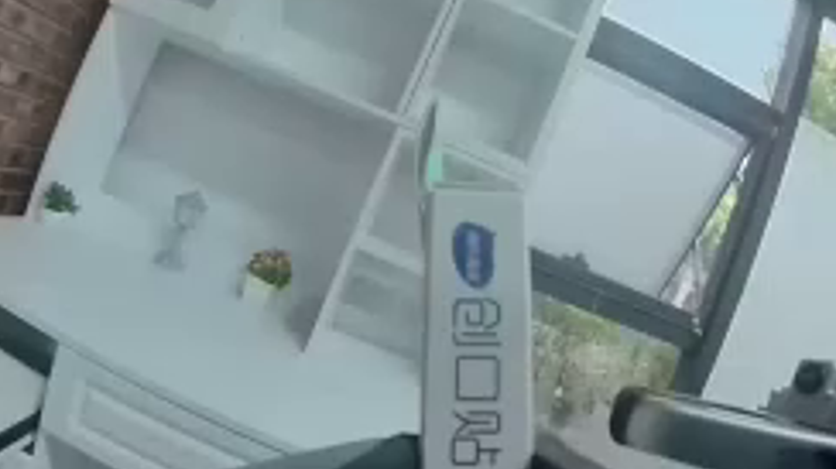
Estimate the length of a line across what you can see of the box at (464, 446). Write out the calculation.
Real size ≈ 2.1 cm
Edges: (424, 446), (531, 447)
Apparent size = √((531 - 424)² + (447 - 446)²) = 107 px
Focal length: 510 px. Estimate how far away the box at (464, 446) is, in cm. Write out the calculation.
Distance = focal length × real size / apparent size = 510 × 2.1 / 107 = 10.0 cm
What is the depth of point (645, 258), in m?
1.85
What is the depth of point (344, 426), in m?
0.76
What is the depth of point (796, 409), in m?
0.23
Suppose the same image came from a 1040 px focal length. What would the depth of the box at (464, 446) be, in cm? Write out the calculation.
Distance = focal length × real size / apparent size = 1040 × 2.1 / 107 = 20.4 cm
